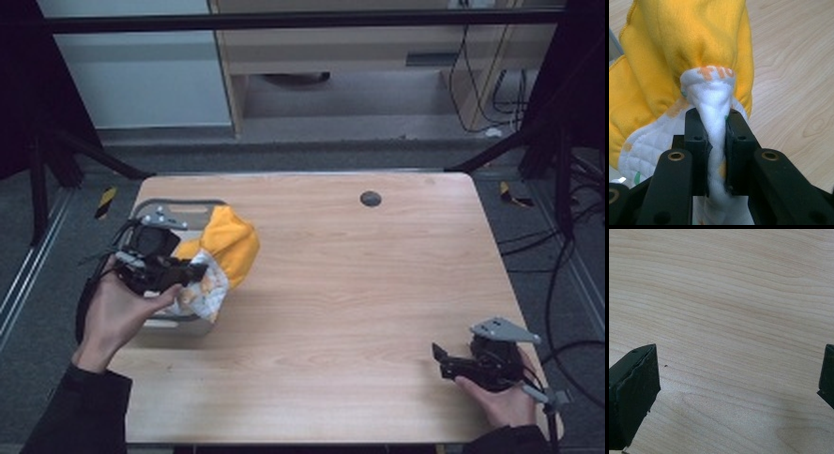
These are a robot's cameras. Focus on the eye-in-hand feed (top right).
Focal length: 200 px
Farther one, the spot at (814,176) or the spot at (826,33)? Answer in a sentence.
Of the spot at (814,176) and the spot at (826,33), the one farther from the camera is the spot at (826,33).
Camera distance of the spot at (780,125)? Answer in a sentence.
Relative to the camera, the spot at (780,125) sits at a depth of 12.8 inches.
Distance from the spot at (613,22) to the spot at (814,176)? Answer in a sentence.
The distance of the spot at (814,176) from the spot at (613,22) is about 16.4 inches.
